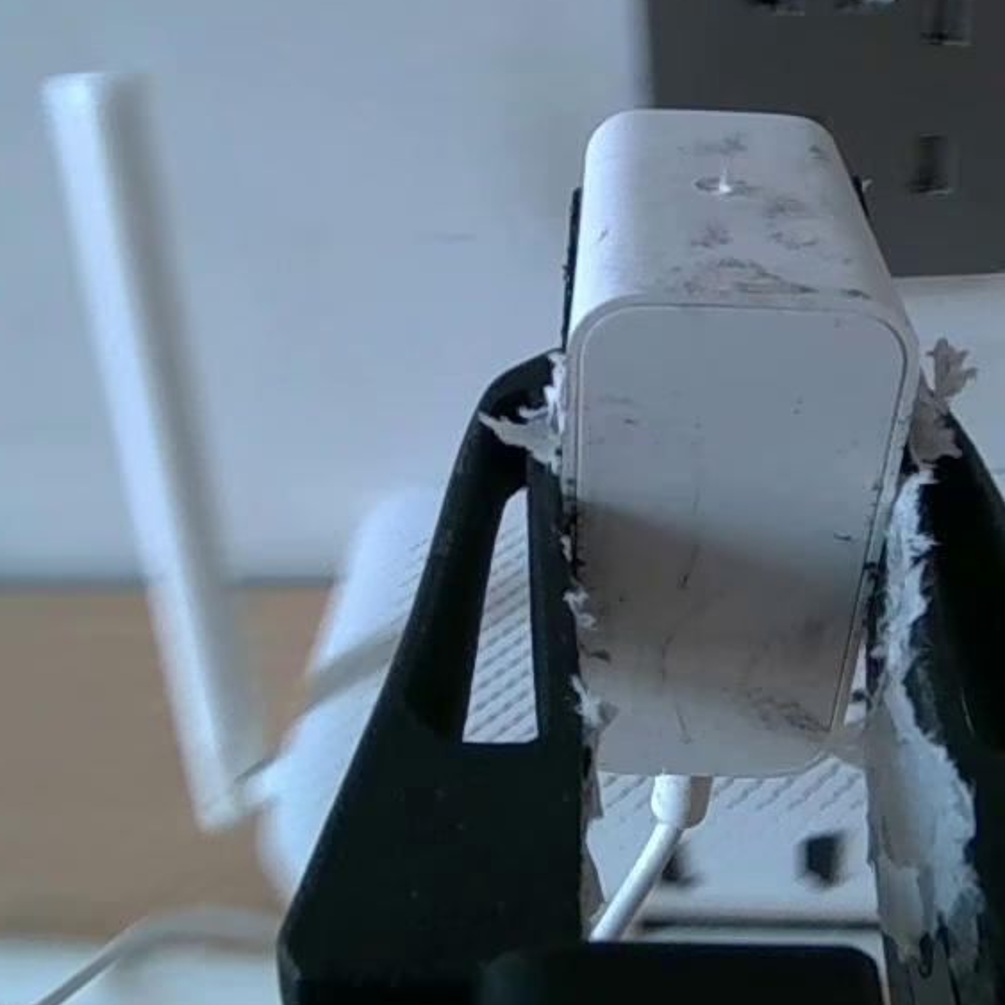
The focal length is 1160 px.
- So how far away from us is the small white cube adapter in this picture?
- 9.7 cm
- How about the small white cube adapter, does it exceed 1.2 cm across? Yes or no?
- Yes
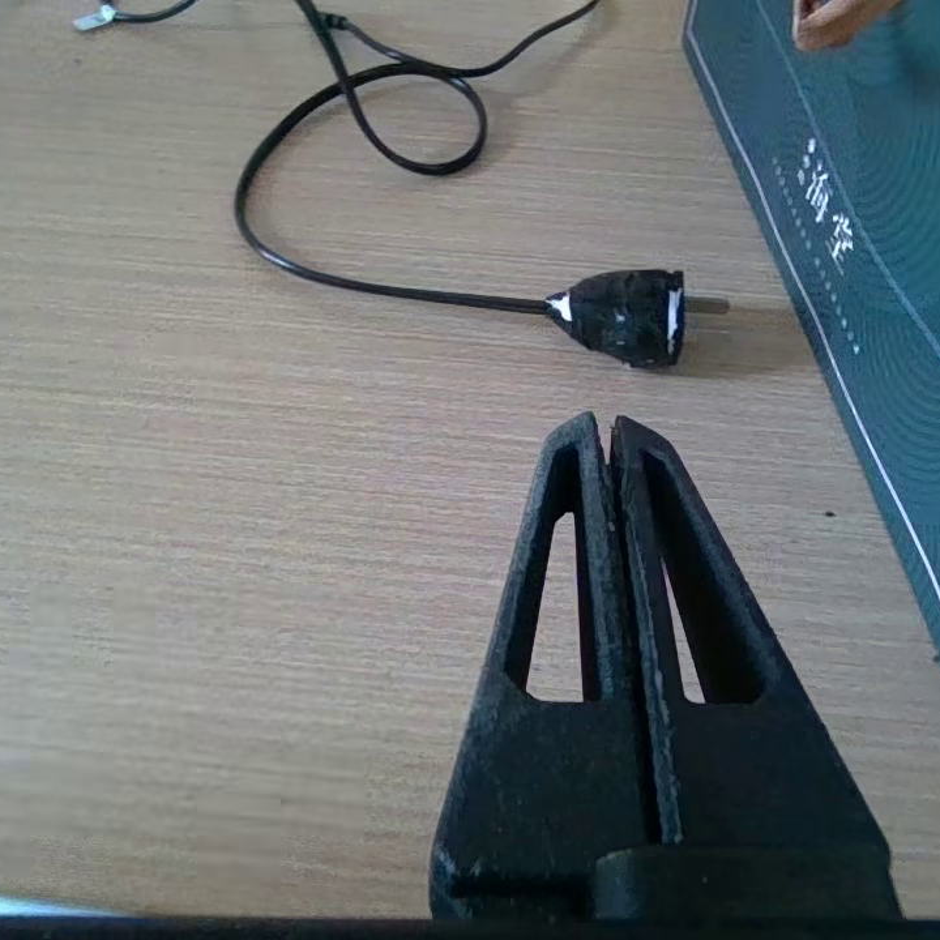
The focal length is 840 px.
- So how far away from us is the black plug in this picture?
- 25.7 cm
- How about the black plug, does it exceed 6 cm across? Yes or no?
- No
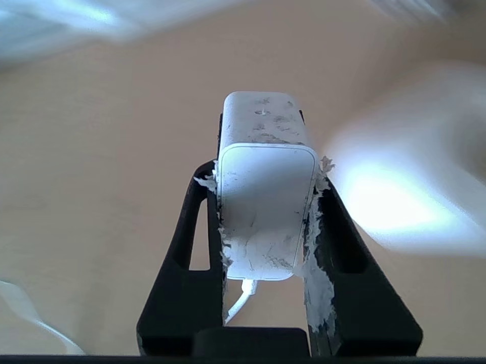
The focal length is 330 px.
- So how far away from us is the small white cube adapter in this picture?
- 9.4 cm
